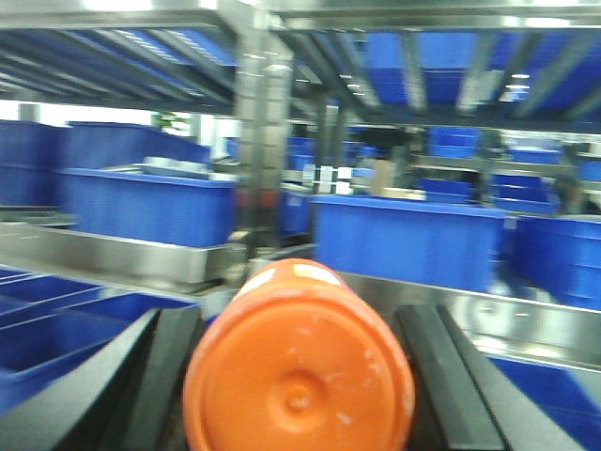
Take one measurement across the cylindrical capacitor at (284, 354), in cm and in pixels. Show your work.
Actual size ≈ 4.2 cm
Edges: (192, 354), (405, 354)
Apparent size = 405 − 192 = 213 px
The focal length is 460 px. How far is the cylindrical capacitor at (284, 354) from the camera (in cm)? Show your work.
Distance = focal length × actual size ÷ apparent size = 460 × 4.2 ÷ 213 = 9.1 cm
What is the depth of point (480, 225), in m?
0.832
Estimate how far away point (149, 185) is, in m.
1.064
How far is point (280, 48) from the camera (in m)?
0.957
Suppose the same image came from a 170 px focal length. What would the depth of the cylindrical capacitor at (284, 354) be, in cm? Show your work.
Distance = focal length × actual size ÷ apparent size = 170 × 4.2 ÷ 213 = 3.4 cm
